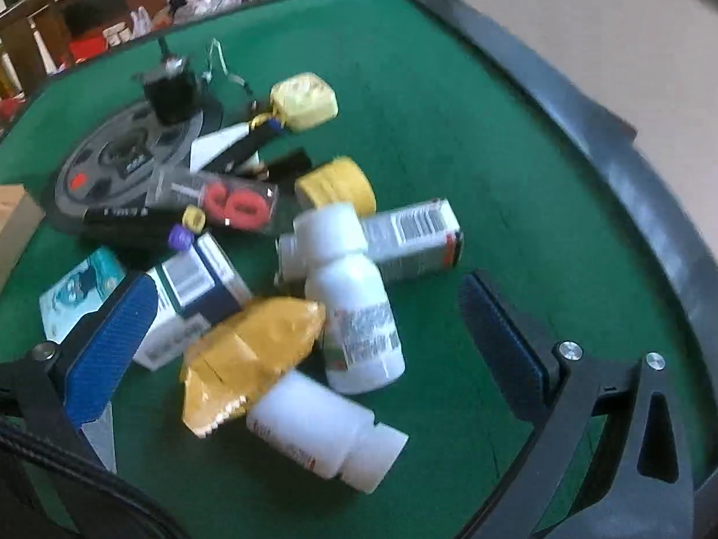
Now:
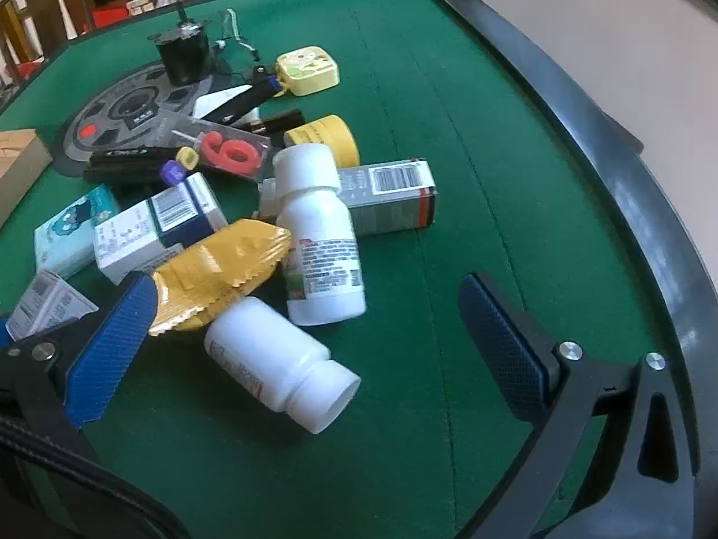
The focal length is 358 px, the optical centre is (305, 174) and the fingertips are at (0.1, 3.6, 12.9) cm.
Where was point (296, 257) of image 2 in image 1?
[332, 329]
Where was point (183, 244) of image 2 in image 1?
[207, 319]
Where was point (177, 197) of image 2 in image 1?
[189, 264]
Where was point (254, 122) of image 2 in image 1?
[257, 168]
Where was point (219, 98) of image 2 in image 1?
[216, 144]
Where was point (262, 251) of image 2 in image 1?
[299, 333]
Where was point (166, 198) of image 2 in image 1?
[178, 265]
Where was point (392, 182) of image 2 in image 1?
[416, 229]
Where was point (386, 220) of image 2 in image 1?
[412, 267]
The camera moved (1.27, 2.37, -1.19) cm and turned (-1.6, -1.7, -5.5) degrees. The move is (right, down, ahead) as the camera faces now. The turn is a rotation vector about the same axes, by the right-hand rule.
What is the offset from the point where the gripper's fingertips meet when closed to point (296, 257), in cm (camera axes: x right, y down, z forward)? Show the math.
In image 1: (332, 329)
Lens distortion: too large to triangulate
Depth by eye ~ 14.3 cm
Right of the camera = (x - centre x) * depth / focal length = (296 - 305) * 14.3 / 358 = -0.4 cm
Down from the camera = (y - centre y) * depth / focal length = (257 - 174) * 14.3 / 358 = 3.3 cm
Offset = (right, down, depth) - fingertips = (-0.4, 3.3, 14.3) - (0.1, 3.6, 12.9) = (-0.5, -0.3, 1.4) cm
If I closed now, would that point be between the fingertips? maybe
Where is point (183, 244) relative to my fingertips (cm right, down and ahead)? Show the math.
In image 1: (207, 319)
Lens distortion: too large to triangulate
Depth by eye ~ 18.2 cm
Right of the camera ~ -6.6 cm
Down from the camera ~ 3.8 cm
Offset = (right, down, depth) - fingertips = (-6.6, 3.8, 18.2) - (0.1, 3.6, 12.9) = (-6.7, 0.2, 5.3) cm
If I closed now, would that point be between the fingertips? no
